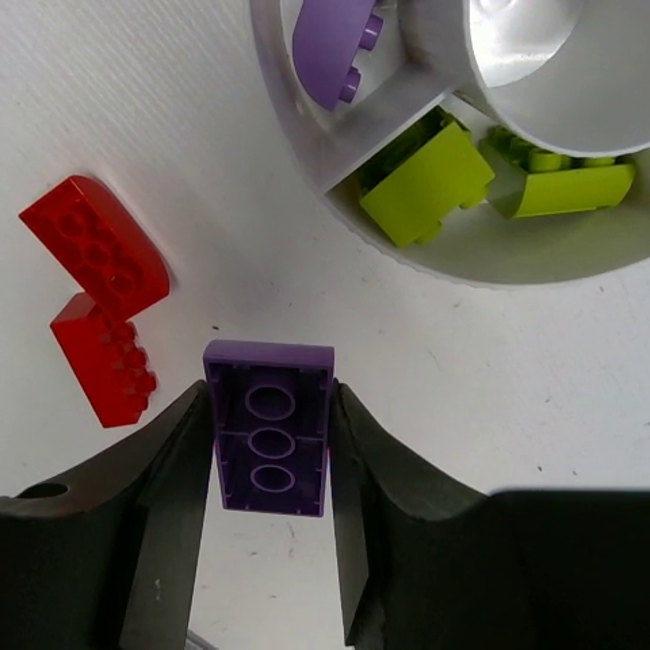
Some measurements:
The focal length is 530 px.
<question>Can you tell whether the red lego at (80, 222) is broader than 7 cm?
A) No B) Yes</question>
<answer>A</answer>
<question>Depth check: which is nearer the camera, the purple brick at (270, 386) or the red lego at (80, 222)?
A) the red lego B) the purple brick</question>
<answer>B</answer>
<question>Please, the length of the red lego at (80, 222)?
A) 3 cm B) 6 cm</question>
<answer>B</answer>
